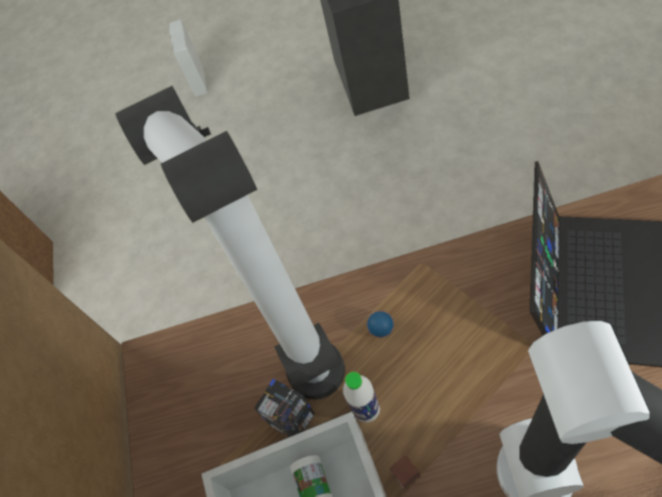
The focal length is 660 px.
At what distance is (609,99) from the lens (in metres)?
2.608

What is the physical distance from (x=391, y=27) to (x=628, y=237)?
1364mm

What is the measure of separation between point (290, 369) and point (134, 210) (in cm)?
169.1

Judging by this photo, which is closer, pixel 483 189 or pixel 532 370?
pixel 532 370

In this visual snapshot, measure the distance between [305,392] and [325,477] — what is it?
176 mm

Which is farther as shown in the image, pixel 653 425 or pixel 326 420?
pixel 326 420

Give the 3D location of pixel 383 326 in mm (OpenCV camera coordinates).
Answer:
(111, 165, 1385)

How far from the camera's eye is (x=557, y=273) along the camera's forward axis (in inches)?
55.14

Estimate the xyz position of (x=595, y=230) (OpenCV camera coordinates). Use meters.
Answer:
(0.585, -0.040, 1.454)

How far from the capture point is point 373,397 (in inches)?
49.97

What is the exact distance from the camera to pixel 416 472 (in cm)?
123.3

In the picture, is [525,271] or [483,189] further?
[483,189]

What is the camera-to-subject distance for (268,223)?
2595mm

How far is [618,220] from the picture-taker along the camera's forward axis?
4.778 feet

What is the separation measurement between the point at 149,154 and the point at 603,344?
28.52 inches

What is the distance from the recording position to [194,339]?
4.946 ft

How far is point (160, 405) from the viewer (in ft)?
4.722
